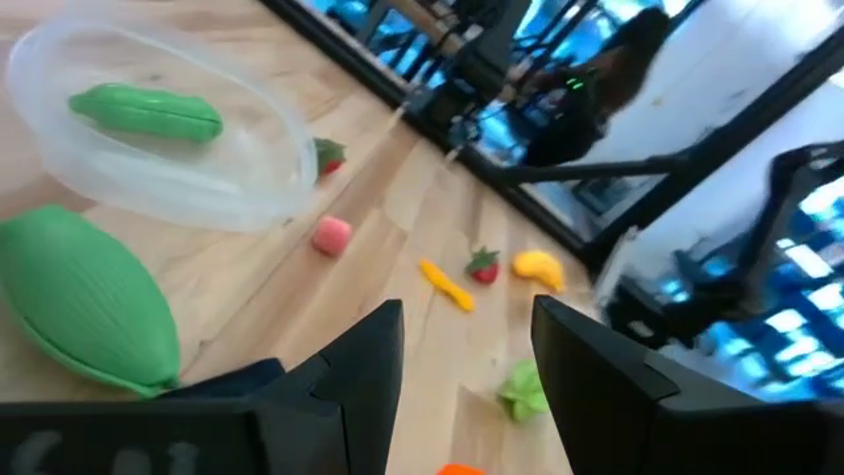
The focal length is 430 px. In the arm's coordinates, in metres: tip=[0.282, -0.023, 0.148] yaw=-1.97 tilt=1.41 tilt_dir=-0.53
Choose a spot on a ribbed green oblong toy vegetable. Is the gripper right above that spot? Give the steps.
Ribbed green oblong toy vegetable: pixel (83, 296)
Going straight down, the gripper lands: below the image
Offset right in the image: about -0.094 m
Offset up in the image: about 0.048 m
Image right, in the arm's axes = (cos(yaw), sin(yaw)) = (cos(-1.97), sin(-1.97)) = (-0.389, -0.921)
Image up, in the arm's axes = (-sin(yaw), cos(yaw)) = (0.921, -0.389)
Move = offset right * image right + offset up * image up = -0.094 * (-0.389, -0.921) + 0.048 * (0.921, -0.389) = (0.081, 0.068) m
Goal = tip + move = (0.282, -0.023) + (0.081, 0.068) = (0.363, 0.045) m
Distance to move = sqrt(0.081^2 + 0.068^2) = 0.106 m
Lined up (within 0.02 m)? 0.106 >= 0.02, so no
